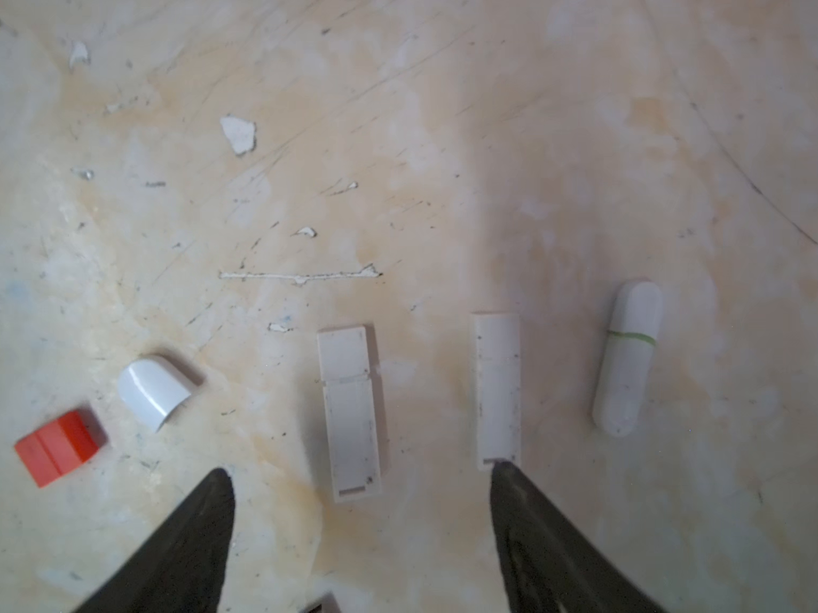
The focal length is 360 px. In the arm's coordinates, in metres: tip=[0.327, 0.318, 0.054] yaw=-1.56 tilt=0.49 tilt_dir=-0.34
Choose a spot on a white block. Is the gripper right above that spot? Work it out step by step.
White block: at (342, 344)
Spot straight below the gripper: (342, 425)
Offset right in the picture ~ -0.002 m
Offset up in the picture ~ 0.029 m
Picture right, in the arm's axes = (cos(yaw), sin(yaw)) = (cos(-1.56), sin(-1.56)) = (0.011, -1.000)
Picture up, in the arm's axes = (-sin(yaw), cos(yaw)) = (1.000, 0.011)
Move = offset right * picture right + offset up * picture up = -0.002 * (0.011, -1.000) + 0.029 * (1.000, 0.011) = (0.029, 0.002) m
New position = tip + move = (0.327, 0.318) + (0.029, 0.002) = (0.356, 0.320) m
Length of the move = sqrt(0.029**2 + 0.002**2) = 0.029 m
Lined up (within 0.02 m)? 0.029 >= 0.02, so no
